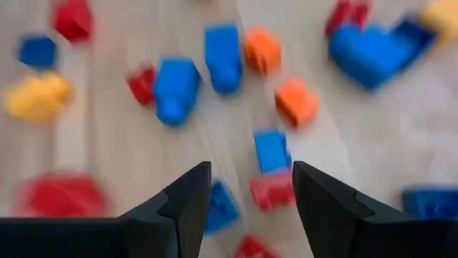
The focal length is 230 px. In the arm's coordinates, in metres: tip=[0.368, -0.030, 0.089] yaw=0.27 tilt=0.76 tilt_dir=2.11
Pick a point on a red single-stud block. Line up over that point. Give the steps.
Red single-stud block: at (273, 192)
Spot straight below the gripper: (266, 186)
Error right in the picture ≈ 0.005 m
Error up in the picture ≈ -0.004 m
Picture right, in the arm's axes = (cos(yaw), sin(yaw)) = (cos(0.27), sin(0.27)) = (0.964, 0.267)
Picture up, in the arm's axes = (-sin(yaw), cos(yaw)) = (-0.267, 0.964)
Move = error right × picture right + error up × picture up = 0.005 × (0.964, 0.267) + (-0.004) × (-0.267, 0.964) = (0.006, -0.003) m
New position = tip + move = (0.368, -0.030) + (0.006, -0.003) = (0.374, -0.033) m
Length of the move = √(0.006² + (-0.003)²) = 0.007 m
Lined up before moving (within 0.02 m)? 0.007 < 0.02, so yes
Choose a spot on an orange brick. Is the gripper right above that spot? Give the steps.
Orange brick: at (296, 101)
Spot straight below the gripper: (266, 186)
Error right in the picture ≈ 0.027 m
Error up in the picture ≈ 0.064 m
Picture right, in the arm's axes = (cos(yaw), sin(yaw)) = (cos(0.27), sin(0.27)) = (0.964, 0.267)
Picture up, in the arm's axes = (-sin(yaw), cos(yaw)) = (-0.267, 0.964)
Move = error right × picture right + error up × picture up = 0.027 × (0.964, 0.267) + 0.064 × (-0.267, 0.964) = (0.009, 0.069) m
New position = tip + move = (0.368, -0.030) + (0.009, 0.069) = (0.377, 0.039) m
Length of the move = √(0.009² + 0.069²) = 0.070 m
Lined up (within 0.02 m)? 0.070 ≥ 0.02, so no
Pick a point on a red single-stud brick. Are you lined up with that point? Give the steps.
Red single-stud brick: at (72, 15)
Spot straight below the gripper: (266, 186)
Error right in the picture ≈ -0.216 m
Error up in the picture ≈ 0.201 m
Picture right, in the arm's axes = (cos(yaw), sin(yaw)) = (cos(0.27), sin(0.27)) = (0.964, 0.267)
Picture up, in the arm's axes = (-sin(yaw), cos(yaw)) = (-0.267, 0.964)
Move = error right × picture right + error up × picture up = -0.216 × (0.964, 0.267) + 0.201 × (-0.267, 0.964) = (-0.262, 0.136) m
New position = tip + move = (0.368, -0.030) + (-0.262, 0.136) = (0.106, 0.106) m
Length of the move = √((-0.262)² + 0.136²) = 0.295 m
Lined up (within 0.02 m)? 0.295 ≥ 0.02, so no
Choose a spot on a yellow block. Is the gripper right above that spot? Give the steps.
Yellow block: at (39, 97)
Spot straight below the gripper: (266, 186)
Error right in the picture ≈ -0.235 m
Error up in the picture ≈ 0.096 m
Picture right, in the arm's axes = (cos(yaw), sin(yaw)) = (cos(0.27), sin(0.27)) = (0.964, 0.267)
Picture up, in the arm's axes = (-sin(yaw), cos(yaw)) = (-0.267, 0.964)
Move = error right × picture right + error up × picture up = -0.235 × (0.964, 0.267) + 0.096 × (-0.267, 0.964) = (-0.252, 0.030) m
New position = tip + move = (0.368, -0.030) + (-0.252, 0.030) = (0.116, 0.000) m
Length of the move = √((-0.252)² + 0.030²) = 0.254 m
Lined up (within 0.02 m)? 0.254 ≥ 0.02, so no
